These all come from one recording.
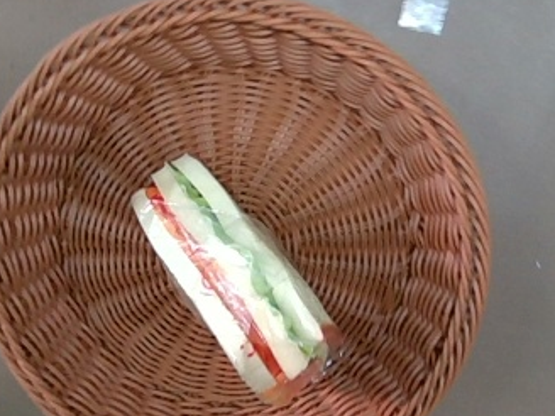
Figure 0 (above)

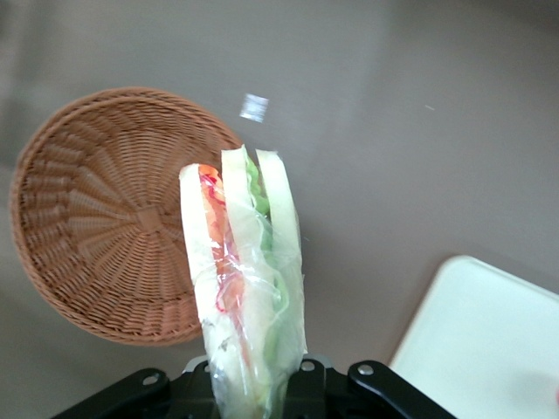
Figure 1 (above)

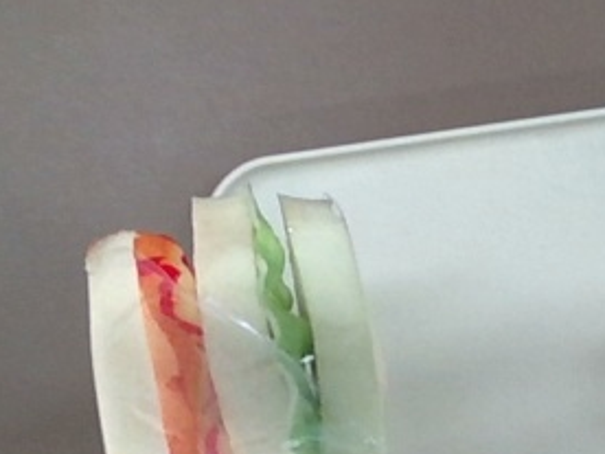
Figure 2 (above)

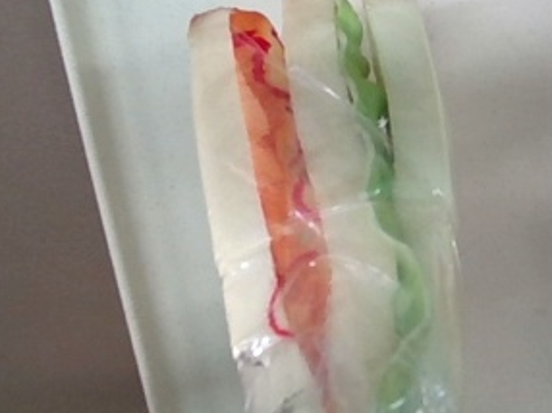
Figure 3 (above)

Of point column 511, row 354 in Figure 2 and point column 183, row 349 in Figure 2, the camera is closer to point column 183, row 349 in Figure 2.
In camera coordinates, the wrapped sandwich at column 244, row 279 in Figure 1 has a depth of 13 cm.
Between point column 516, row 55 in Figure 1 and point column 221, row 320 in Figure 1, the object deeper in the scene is point column 516, row 55 in Figure 1.
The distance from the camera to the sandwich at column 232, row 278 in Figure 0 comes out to 33 cm.
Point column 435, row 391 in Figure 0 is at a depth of 38 cm.
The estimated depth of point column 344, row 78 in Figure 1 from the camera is 41 cm.
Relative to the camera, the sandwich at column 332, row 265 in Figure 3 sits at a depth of 13 cm.
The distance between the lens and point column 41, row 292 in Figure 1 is 39 cm.
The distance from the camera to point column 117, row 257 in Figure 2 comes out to 16 cm.
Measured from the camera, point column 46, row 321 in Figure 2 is 39 cm away.
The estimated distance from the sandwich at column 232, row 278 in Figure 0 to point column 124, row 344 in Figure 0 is 13 cm.
